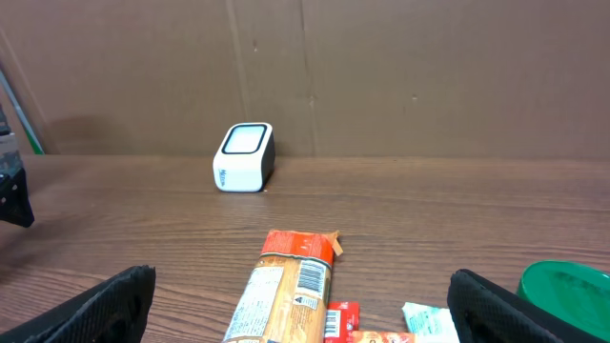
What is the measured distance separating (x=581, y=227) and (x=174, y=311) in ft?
1.572

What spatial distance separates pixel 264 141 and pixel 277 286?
304mm

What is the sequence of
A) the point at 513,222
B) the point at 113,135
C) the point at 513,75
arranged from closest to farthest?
the point at 513,222 → the point at 513,75 → the point at 113,135

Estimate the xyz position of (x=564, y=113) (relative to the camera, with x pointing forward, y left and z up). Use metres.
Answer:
(0.502, -0.430, 0.093)

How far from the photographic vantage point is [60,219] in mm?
523

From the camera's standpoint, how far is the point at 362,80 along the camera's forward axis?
22.28 inches

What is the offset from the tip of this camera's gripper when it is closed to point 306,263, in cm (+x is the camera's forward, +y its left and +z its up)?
(23.1, -0.5, -6.3)

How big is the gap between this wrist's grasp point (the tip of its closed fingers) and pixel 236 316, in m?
0.211

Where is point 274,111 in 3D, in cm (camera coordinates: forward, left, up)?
(64.1, 5.9, 12.1)

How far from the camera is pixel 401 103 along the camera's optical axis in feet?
1.853

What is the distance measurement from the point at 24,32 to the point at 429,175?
38.05 inches

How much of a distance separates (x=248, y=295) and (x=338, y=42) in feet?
1.465

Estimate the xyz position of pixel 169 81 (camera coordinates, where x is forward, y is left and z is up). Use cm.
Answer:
(67.9, 29.3, 19.6)

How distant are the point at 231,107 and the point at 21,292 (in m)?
0.448

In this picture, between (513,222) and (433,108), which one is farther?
(433,108)

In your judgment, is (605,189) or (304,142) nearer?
(605,189)

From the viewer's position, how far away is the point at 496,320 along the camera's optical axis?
73 mm

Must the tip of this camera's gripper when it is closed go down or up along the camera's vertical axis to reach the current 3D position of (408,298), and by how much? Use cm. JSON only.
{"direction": "down", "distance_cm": 9.3}

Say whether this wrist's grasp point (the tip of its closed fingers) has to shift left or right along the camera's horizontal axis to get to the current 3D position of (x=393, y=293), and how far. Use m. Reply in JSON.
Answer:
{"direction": "right", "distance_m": 0.092}

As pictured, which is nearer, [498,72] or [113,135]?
[498,72]

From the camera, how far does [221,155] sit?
1.782ft

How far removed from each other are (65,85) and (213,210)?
1.962 ft

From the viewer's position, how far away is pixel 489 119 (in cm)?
53.6

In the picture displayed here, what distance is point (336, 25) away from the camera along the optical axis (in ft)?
1.763

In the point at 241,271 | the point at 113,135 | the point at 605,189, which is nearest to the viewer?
the point at 241,271

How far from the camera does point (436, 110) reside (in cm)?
55.4

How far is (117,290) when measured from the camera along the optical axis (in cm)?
7.8
